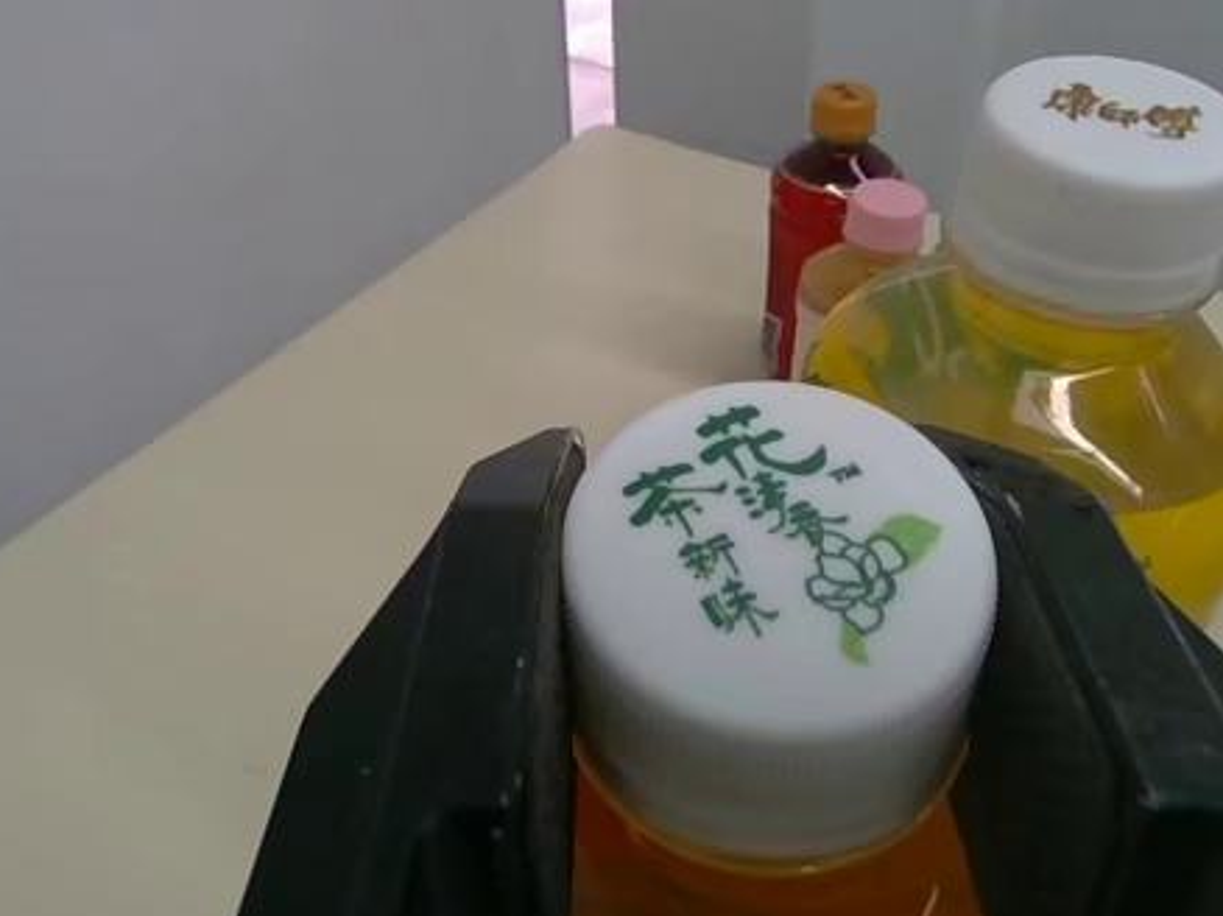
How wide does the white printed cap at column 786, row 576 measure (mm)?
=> 28
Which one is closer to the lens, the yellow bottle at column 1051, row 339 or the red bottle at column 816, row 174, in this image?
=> yellow bottle
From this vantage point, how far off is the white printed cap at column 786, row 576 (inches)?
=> 2.9
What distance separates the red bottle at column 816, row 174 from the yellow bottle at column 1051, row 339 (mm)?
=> 400
